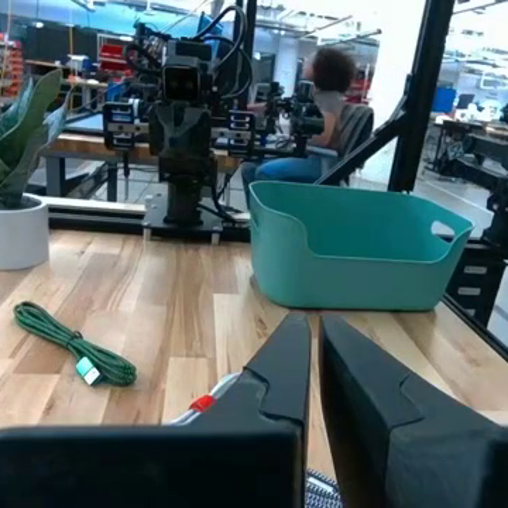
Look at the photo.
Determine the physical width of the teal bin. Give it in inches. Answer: 10.1 inches
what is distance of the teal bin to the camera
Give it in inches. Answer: 21.6 inches
